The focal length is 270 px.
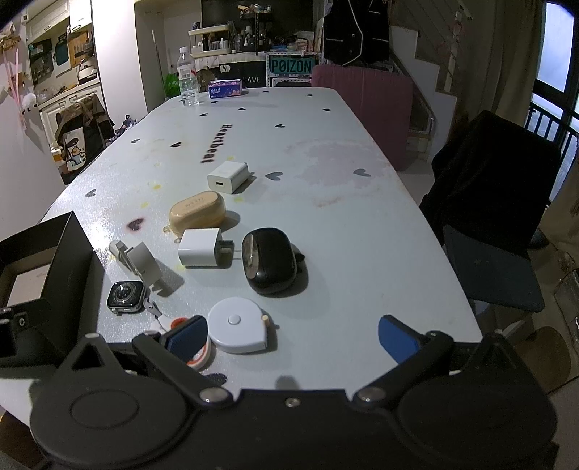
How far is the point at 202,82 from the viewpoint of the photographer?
1681 millimetres

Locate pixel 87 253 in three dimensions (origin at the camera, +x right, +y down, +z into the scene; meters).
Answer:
(-0.265, 0.003, 0.269)

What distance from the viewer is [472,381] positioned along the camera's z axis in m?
0.051

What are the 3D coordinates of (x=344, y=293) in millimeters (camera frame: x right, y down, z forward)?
(48, 42, 262)

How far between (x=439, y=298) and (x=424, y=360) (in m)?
0.221

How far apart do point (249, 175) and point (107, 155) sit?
1.396 feet

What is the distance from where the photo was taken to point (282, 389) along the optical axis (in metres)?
0.192

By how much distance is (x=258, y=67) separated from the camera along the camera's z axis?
5.265ft

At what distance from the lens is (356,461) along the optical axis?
3.6 centimetres

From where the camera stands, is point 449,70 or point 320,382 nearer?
point 320,382

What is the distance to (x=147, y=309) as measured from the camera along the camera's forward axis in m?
0.237

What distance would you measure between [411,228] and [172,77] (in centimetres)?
242.9

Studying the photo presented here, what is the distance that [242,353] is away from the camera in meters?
0.213

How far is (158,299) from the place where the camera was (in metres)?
0.248

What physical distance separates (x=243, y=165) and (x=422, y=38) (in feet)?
6.542

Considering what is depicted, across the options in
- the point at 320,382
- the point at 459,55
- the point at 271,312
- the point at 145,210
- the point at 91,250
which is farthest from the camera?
the point at 459,55

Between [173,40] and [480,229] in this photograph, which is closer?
[480,229]
